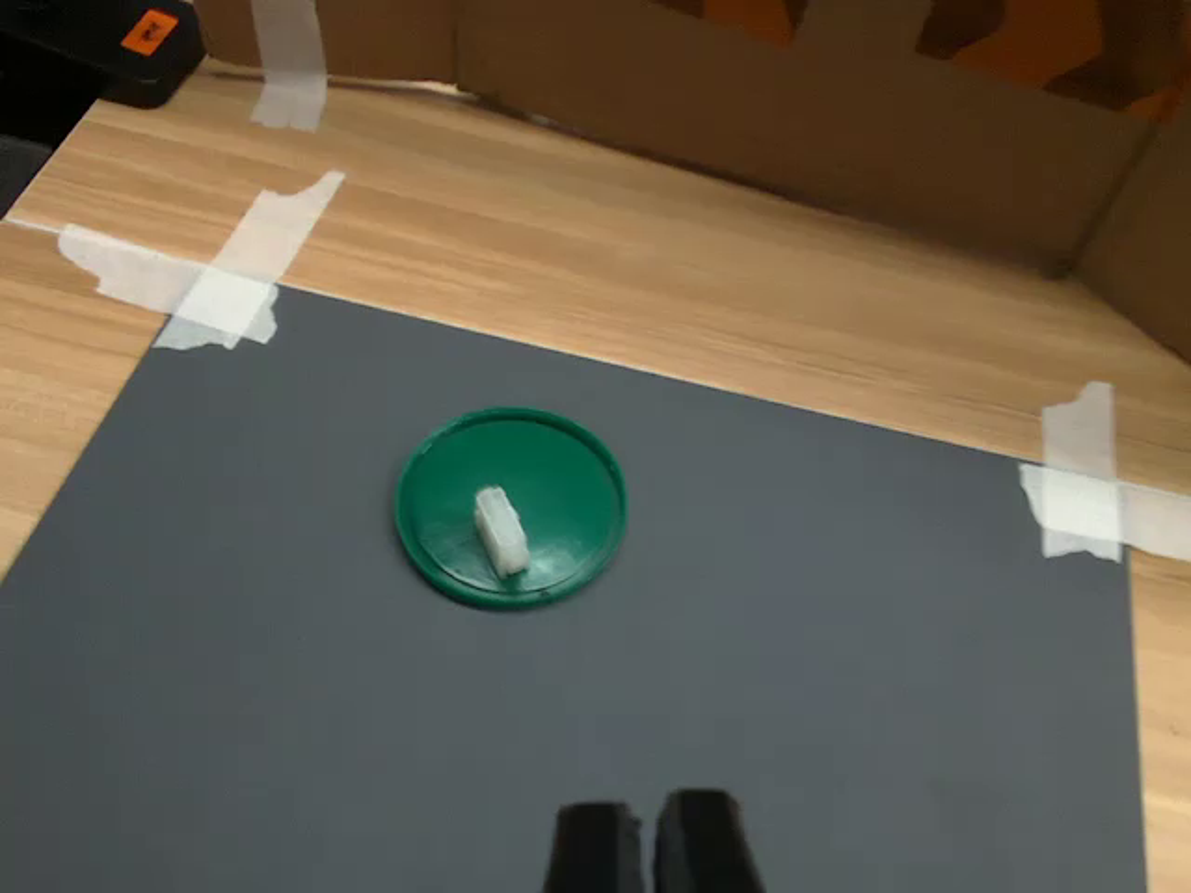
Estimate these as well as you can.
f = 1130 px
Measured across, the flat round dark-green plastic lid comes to 90 mm.
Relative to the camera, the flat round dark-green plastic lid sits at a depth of 452 mm.
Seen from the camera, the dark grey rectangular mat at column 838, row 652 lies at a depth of 415 mm.
